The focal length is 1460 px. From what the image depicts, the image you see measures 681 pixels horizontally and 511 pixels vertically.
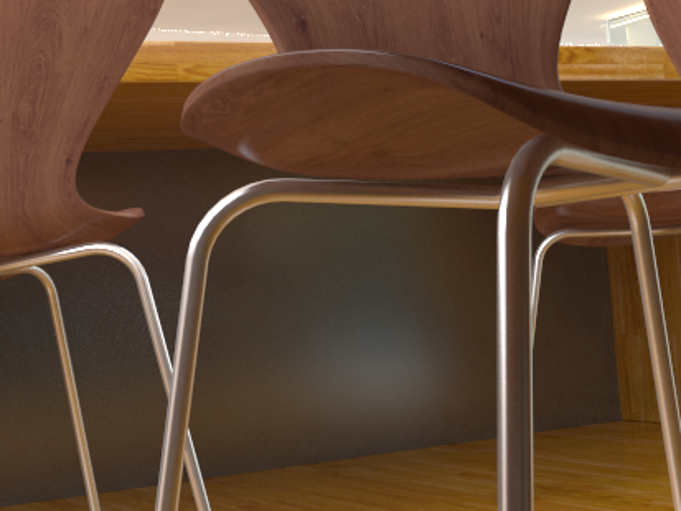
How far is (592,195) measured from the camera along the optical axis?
2.27ft

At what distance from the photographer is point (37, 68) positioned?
52.3 inches

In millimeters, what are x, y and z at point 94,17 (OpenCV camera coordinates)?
(-229, -222, 1354)

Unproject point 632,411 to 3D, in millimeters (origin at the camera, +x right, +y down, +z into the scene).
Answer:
(566, 301, 2857)

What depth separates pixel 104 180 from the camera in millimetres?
2412

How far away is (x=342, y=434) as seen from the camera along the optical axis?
8.51ft

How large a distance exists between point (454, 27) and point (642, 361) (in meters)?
2.06

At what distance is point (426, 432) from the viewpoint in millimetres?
2675

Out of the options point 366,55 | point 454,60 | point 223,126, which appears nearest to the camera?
point 366,55

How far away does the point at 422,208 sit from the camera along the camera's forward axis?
2.70m

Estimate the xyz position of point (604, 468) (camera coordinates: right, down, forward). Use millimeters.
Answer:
(398, 322, 2225)

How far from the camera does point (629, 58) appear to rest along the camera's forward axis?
6.62 ft

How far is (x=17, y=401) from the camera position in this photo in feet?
7.63

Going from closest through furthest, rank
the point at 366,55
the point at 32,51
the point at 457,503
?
the point at 366,55 → the point at 32,51 → the point at 457,503

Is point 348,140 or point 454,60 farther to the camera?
point 454,60

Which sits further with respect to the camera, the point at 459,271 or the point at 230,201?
the point at 459,271

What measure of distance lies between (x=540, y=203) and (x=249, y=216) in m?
1.82

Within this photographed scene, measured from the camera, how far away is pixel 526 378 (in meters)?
0.50

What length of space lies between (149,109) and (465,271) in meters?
0.97

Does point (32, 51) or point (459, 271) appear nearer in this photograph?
point (32, 51)

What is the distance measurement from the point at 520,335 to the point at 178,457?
0.31 metres

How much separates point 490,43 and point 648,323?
207 millimetres

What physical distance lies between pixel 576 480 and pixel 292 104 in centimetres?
161
